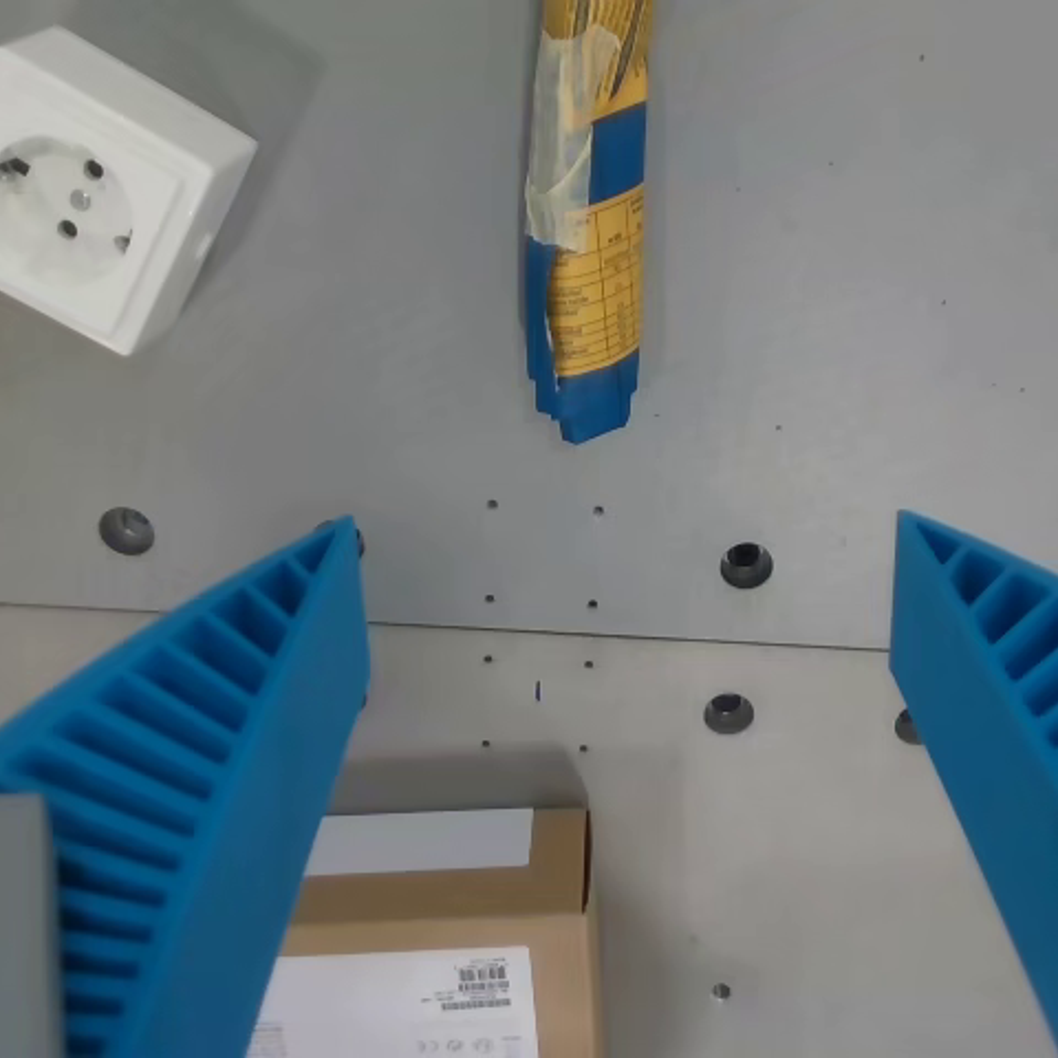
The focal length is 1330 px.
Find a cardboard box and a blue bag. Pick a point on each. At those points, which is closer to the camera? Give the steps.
Cardboard box: at (452, 926), depth ≈ 44.5 cm
Blue bag: at (585, 221), depth ≈ 37.3 cm
Compare the depths: 37.3 < 44.5
Closer to the camera: blue bag
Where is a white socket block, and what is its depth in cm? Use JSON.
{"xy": [89, 188], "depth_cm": 36.8}
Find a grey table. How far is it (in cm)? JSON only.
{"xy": [970, 287], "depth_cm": 41.8}
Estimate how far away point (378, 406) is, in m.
0.43
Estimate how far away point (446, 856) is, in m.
0.47
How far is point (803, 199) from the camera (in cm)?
40.5
